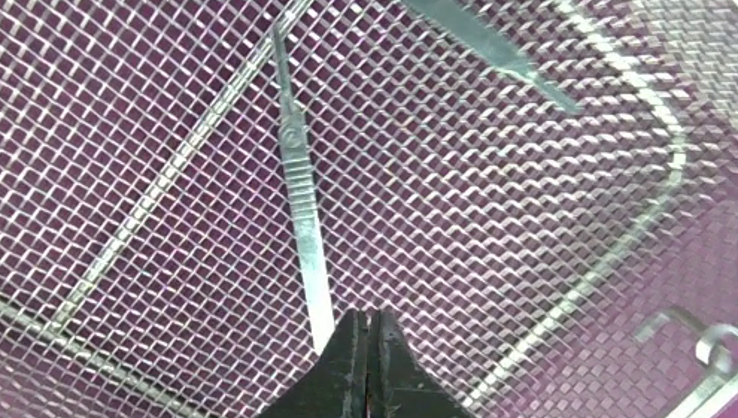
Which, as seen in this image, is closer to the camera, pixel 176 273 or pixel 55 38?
pixel 55 38

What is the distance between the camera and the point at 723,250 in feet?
0.788

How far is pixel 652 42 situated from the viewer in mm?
232

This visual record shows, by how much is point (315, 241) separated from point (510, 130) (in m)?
0.083

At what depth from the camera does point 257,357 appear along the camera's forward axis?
10.06 inches

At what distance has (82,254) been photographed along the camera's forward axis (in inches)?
9.12

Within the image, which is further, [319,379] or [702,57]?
[702,57]

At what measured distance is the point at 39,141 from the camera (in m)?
0.216

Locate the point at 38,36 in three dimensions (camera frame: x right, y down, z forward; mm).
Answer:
(-105, -54, 205)

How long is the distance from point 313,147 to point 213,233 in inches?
1.95

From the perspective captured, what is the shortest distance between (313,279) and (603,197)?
4.63 inches

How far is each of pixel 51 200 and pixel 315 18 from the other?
0.111 m

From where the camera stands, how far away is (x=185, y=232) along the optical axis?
0.235 metres

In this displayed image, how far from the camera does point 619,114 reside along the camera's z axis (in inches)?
9.51

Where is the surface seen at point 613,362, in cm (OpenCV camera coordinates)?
(9.6, 6.0, 25.1)

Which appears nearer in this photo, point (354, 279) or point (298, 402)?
point (298, 402)

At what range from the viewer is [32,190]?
0.221m

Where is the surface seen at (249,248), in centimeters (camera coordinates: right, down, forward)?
(-4.4, 1.5, 24.0)

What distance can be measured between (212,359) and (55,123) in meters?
0.105

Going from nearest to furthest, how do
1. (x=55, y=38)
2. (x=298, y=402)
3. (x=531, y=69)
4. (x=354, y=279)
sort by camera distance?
(x=298, y=402) → (x=55, y=38) → (x=531, y=69) → (x=354, y=279)

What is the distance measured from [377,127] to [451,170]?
0.033m

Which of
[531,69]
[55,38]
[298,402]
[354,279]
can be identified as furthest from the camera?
[354,279]

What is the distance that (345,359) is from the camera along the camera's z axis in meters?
0.112
